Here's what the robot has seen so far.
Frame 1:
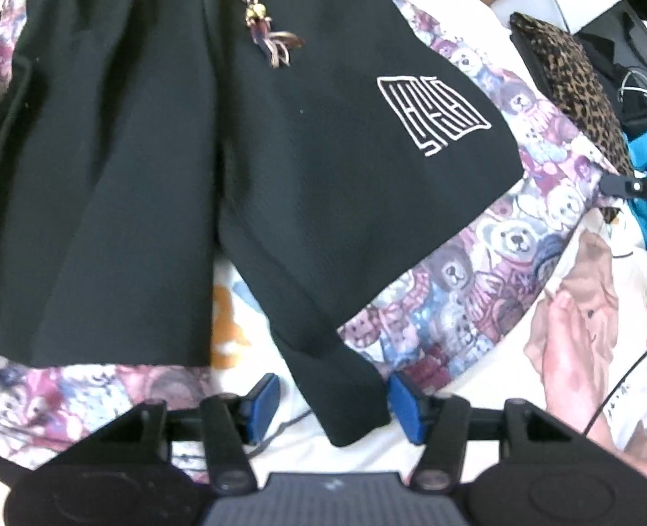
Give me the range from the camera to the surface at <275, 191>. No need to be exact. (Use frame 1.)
18cm
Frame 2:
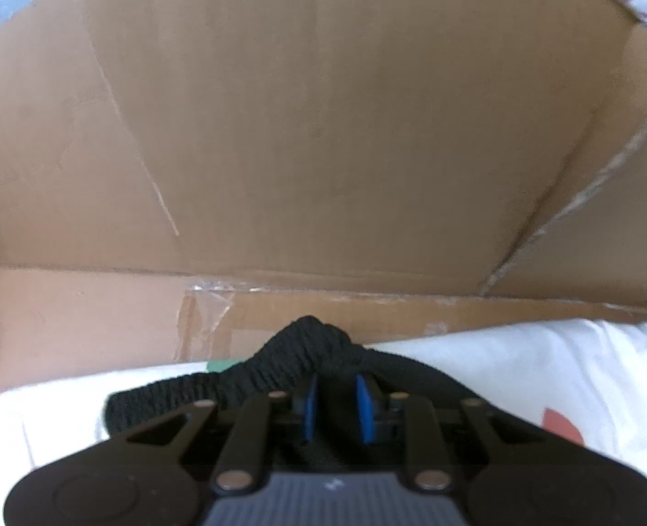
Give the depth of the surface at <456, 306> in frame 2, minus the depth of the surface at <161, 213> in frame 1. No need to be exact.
6cm
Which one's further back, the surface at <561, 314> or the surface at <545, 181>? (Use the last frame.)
the surface at <561, 314>
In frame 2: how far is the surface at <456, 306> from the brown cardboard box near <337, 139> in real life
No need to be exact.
15cm
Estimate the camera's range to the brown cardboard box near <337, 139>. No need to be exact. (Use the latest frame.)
13cm
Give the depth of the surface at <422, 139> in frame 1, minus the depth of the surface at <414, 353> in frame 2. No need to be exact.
4cm
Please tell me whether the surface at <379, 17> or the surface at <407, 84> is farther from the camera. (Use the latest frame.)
the surface at <407, 84>
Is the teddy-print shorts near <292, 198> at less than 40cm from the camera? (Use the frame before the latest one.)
yes
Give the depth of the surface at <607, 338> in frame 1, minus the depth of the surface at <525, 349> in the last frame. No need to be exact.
11cm
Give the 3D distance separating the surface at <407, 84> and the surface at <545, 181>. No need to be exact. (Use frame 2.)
8cm
